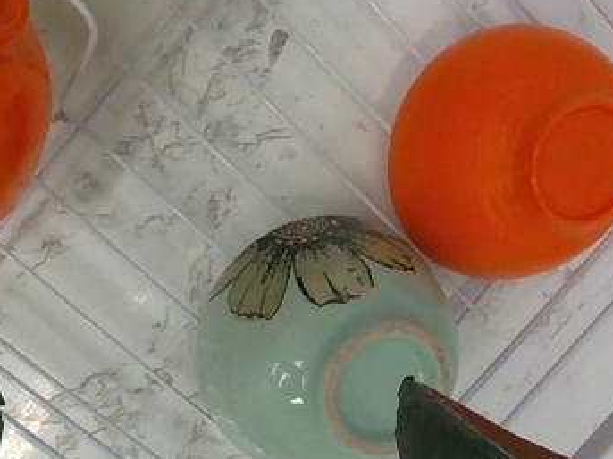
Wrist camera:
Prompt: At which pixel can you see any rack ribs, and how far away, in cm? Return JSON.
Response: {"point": [156, 199], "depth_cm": 31.5}

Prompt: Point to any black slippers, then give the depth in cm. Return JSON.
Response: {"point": null, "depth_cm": null}

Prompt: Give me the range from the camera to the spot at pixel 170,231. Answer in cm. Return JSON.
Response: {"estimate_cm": 31.8}

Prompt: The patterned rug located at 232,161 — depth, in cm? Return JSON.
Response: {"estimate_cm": null}

